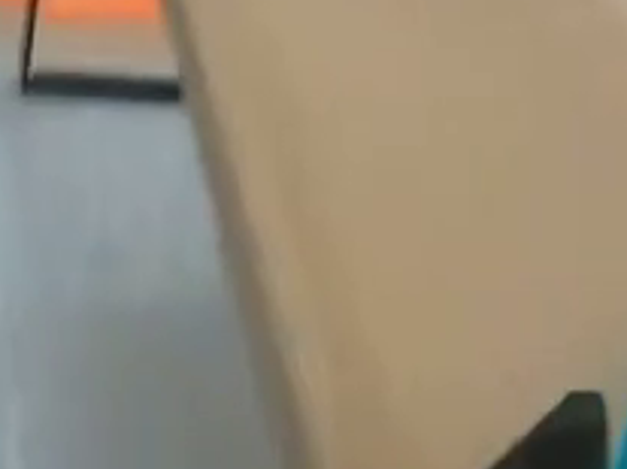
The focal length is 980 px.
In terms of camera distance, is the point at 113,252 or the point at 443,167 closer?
the point at 443,167

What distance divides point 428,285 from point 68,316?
179 millimetres

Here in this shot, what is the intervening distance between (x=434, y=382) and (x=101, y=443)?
0.166 m

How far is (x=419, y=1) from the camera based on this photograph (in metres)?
0.201

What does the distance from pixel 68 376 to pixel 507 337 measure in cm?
17.6

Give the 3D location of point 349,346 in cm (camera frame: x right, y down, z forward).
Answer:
(0.5, 1.5, 13.7)

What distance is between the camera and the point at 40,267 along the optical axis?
0.316m

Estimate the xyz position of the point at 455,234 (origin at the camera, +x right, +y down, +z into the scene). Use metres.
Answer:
(0.023, 0.000, 0.160)

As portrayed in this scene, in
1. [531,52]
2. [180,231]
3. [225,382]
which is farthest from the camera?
[180,231]

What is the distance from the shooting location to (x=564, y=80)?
0.200 m

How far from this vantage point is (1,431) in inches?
11.05

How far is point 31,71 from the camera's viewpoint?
1.195 ft

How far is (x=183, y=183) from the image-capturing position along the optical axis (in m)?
0.353

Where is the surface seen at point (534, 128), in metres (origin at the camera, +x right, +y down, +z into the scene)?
(0.042, -0.021, 0.186)

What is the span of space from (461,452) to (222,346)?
0.188 m

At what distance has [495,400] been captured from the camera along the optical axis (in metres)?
0.141

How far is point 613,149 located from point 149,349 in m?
0.166

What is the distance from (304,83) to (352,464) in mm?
73

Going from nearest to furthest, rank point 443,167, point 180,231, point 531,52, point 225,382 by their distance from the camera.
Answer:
1. point 443,167
2. point 531,52
3. point 225,382
4. point 180,231

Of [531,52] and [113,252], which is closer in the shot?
[531,52]

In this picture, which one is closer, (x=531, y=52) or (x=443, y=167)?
(x=443, y=167)

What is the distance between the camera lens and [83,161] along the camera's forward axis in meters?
0.348

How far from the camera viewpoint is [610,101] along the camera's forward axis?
20.0cm
